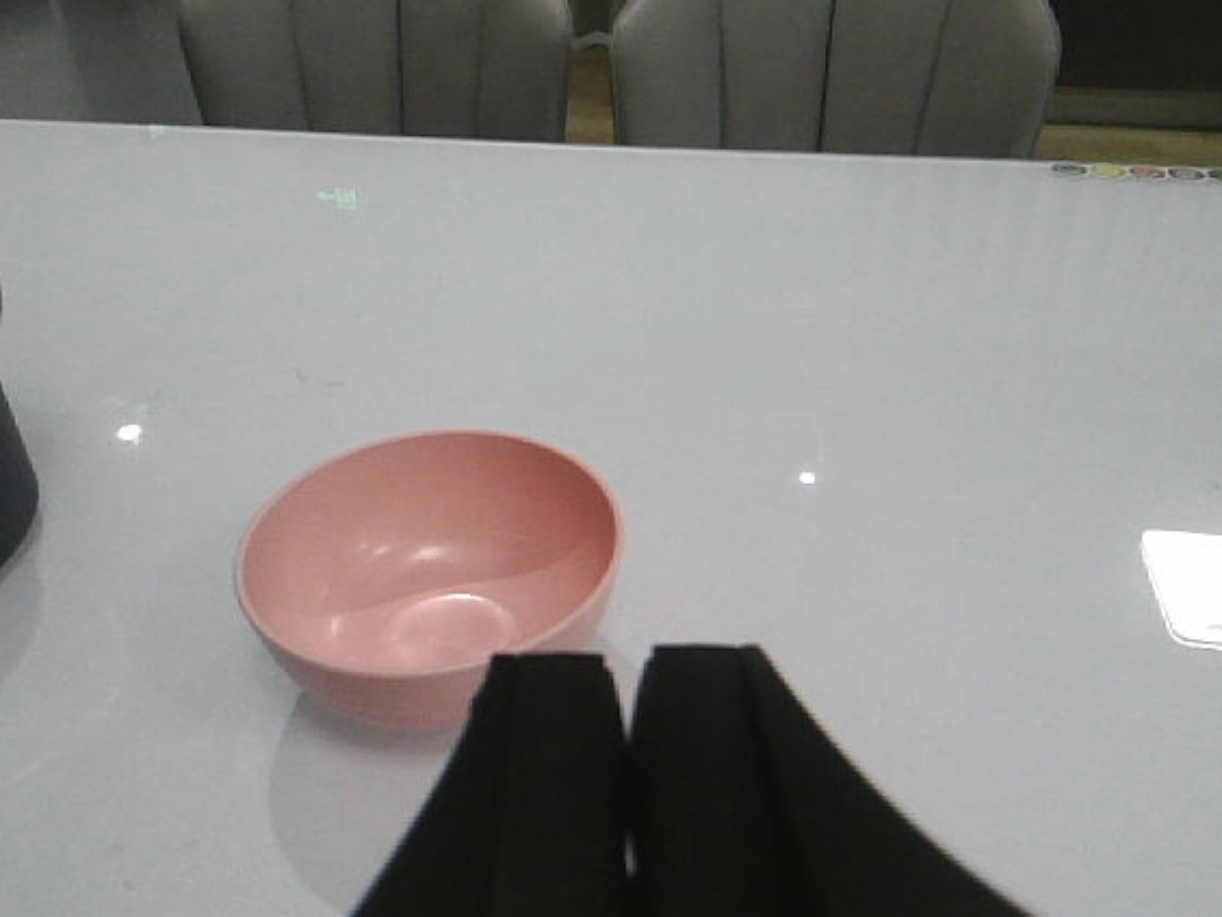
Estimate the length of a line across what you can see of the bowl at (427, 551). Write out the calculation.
Physical span ≈ 13.0 cm
Opposite edges: (279, 659), (591, 473)
Span in pixels = √((591 - 279)² + (659 - 473)²) = 363 px
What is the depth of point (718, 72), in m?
1.225
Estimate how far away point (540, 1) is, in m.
1.209
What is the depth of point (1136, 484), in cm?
49.3
